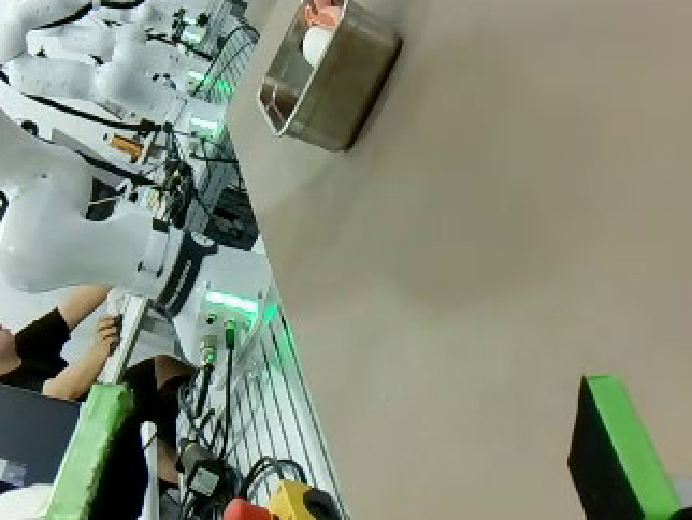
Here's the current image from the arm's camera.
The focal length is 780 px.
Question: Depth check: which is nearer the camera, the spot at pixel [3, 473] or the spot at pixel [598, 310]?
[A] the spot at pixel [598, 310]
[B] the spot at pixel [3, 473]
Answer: A

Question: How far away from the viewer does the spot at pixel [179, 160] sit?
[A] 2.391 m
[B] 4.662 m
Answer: A

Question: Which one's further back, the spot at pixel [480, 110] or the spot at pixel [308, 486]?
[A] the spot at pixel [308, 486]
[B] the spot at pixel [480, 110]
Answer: A

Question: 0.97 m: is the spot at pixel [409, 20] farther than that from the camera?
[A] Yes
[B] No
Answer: B

